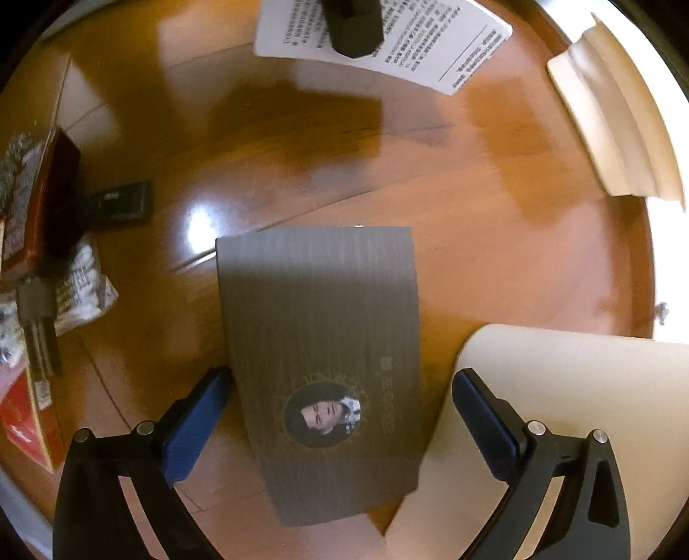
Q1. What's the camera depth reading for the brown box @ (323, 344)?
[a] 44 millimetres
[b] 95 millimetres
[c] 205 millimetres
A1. b

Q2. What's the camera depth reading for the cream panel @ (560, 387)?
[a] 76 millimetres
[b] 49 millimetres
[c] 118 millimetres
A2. a

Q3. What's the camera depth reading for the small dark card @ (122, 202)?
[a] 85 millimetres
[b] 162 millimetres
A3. a

